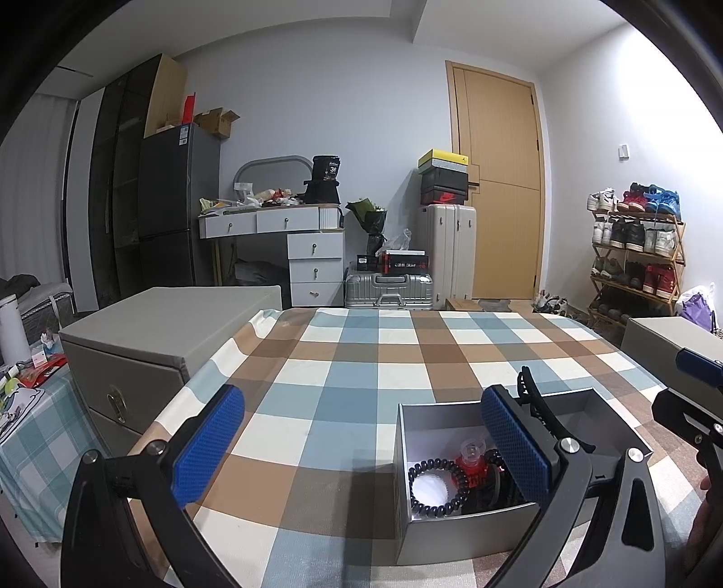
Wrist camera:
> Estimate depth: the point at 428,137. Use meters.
approximately 1.824m
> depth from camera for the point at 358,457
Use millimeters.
approximately 212mm
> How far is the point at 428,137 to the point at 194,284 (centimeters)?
approximately 203.7cm
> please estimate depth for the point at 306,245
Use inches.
approximately 64.1in
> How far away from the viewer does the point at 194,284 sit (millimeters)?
approximately 1657mm
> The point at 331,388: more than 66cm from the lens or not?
no
